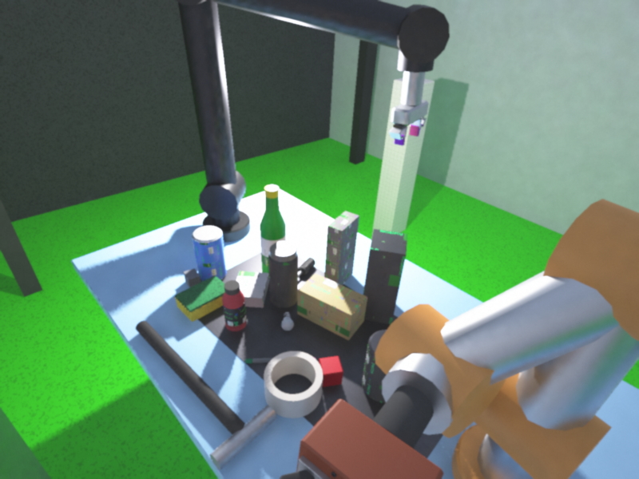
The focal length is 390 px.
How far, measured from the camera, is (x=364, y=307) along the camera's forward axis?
0.804 m

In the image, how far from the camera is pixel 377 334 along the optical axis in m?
0.659

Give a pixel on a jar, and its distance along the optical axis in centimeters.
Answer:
(283, 274), 79.6 centimeters

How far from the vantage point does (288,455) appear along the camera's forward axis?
59.5 cm

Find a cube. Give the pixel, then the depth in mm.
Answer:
[331,371], 681 mm

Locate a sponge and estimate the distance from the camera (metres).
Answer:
[201,298], 0.820 metres

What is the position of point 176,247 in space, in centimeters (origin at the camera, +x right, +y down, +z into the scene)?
(-38.1, 2.0, 103.2)

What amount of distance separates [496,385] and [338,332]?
38.0cm

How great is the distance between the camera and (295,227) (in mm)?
1136

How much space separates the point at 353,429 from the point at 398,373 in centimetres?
9.4

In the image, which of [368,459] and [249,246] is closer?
[368,459]

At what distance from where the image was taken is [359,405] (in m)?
0.668

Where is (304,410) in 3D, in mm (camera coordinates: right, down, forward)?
(-24, 283, 640)

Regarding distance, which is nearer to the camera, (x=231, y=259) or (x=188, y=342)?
(x=188, y=342)

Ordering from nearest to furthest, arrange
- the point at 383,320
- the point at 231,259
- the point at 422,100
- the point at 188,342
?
the point at 188,342
the point at 383,320
the point at 422,100
the point at 231,259

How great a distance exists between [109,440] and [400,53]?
1569 millimetres

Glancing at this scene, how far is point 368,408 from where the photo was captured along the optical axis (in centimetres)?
66.5

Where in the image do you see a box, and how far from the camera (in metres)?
(253, 287), 0.864 metres

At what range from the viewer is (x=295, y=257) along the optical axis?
801 mm

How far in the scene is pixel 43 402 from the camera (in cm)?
151.3

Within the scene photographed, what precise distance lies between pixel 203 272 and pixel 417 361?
0.601 metres
